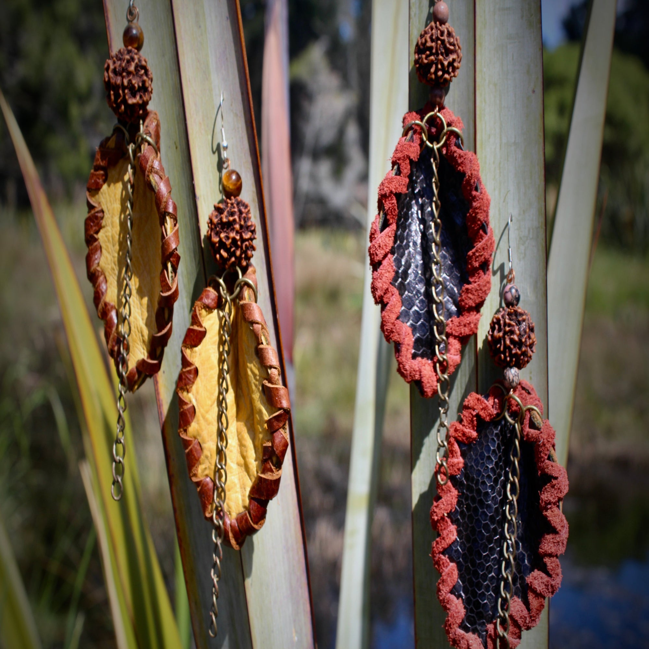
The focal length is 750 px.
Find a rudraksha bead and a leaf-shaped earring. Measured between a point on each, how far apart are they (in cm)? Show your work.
Rudraksha bead: pixel (231, 233), depth: about 18.3 cm
Leaf-shaped earring: pixel (230, 387), depth: about 19.2 cm
Offset in the image plane: about 3.8 cm
Depth offset = 19.2 - 18.3 = 0.9 cm
Distance = sqrt(offset in the image plane^2 + depth offset^2) = sqrt(3.8^2 + 0.9^2) = 3.9 cm
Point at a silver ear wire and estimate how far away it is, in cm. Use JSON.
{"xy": [223, 136], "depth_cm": 19.1}
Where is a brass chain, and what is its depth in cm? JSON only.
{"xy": [126, 316], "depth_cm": 19.0}
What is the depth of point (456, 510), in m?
0.19
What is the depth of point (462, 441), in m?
0.19
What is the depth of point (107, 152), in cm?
19.2
